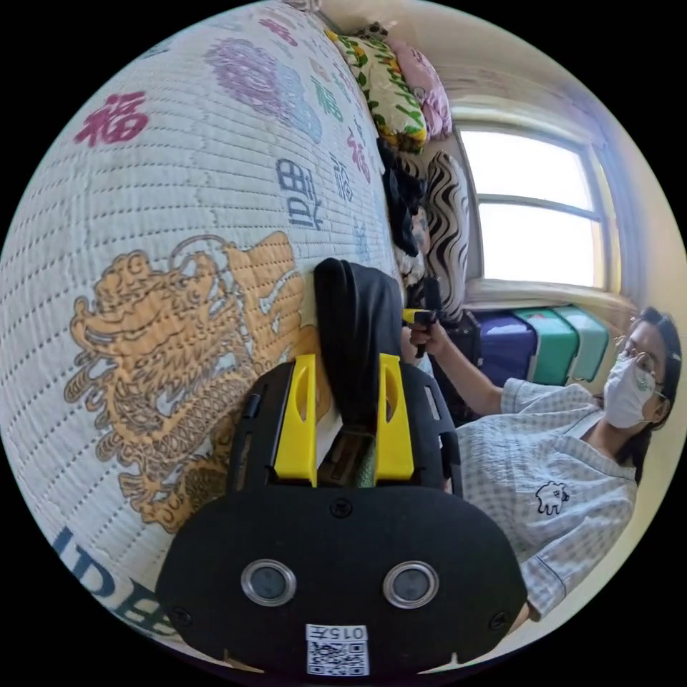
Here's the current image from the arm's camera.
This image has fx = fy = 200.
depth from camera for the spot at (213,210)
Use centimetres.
8.7cm

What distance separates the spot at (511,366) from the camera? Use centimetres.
94.4cm

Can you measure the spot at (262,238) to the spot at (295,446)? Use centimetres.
13.8cm

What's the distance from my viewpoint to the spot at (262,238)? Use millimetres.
126mm

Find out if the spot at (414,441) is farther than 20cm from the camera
No

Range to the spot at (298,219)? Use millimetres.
161mm

